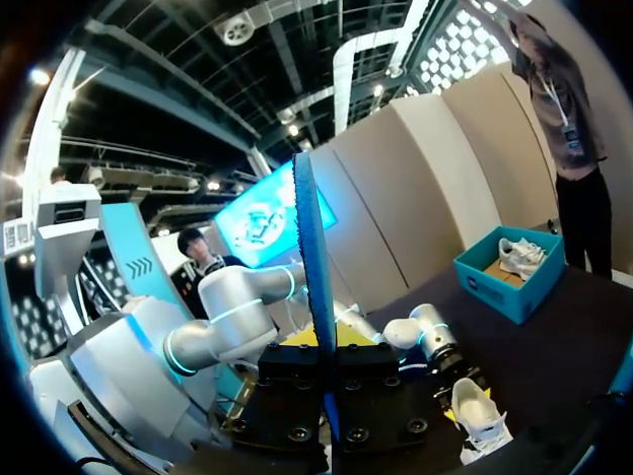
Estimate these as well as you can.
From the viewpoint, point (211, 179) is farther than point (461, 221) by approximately 4.0m.
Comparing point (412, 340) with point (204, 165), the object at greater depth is point (204, 165).
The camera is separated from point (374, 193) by 1.9m.
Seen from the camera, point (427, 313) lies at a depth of 0.5m.
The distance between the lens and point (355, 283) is 2.2m.
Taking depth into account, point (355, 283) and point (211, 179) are 5.4m apart.
